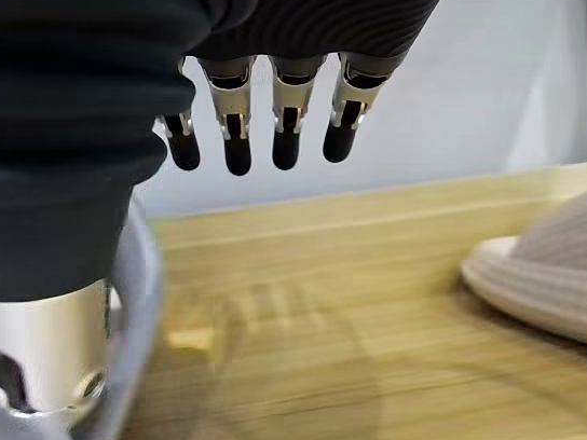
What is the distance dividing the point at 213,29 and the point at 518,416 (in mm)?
142

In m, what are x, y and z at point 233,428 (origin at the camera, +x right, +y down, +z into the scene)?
(-0.020, 0.070, 0.112)

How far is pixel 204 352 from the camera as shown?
13.3 cm

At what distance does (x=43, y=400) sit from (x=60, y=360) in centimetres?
1.0

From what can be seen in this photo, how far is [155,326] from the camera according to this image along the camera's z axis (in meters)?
0.124

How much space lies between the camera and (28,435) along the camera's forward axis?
0.077 meters

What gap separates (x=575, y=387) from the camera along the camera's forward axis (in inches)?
5.15

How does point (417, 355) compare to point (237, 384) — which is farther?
point (417, 355)

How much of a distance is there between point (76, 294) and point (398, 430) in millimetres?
105

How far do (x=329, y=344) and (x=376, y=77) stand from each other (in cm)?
10.0

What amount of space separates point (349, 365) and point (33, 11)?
13.2 centimetres

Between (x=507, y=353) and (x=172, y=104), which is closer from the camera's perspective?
(x=172, y=104)

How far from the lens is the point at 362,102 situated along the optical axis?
143 millimetres

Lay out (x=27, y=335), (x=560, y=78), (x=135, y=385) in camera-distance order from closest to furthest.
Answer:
1. (x=27, y=335)
2. (x=135, y=385)
3. (x=560, y=78)

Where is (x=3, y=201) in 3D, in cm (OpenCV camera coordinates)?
(-4.3, -0.3, 4.7)

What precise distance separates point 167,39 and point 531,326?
0.608 ft

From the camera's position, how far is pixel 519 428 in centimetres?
11.2

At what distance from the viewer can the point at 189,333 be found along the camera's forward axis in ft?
0.459

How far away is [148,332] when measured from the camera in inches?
4.55

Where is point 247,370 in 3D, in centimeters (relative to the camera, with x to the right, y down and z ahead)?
(-1.8, 5.7, 12.7)

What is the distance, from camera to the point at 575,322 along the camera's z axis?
11.3 cm

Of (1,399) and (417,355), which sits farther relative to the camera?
(417,355)

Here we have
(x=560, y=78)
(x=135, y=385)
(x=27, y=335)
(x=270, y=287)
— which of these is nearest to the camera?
(x=27, y=335)
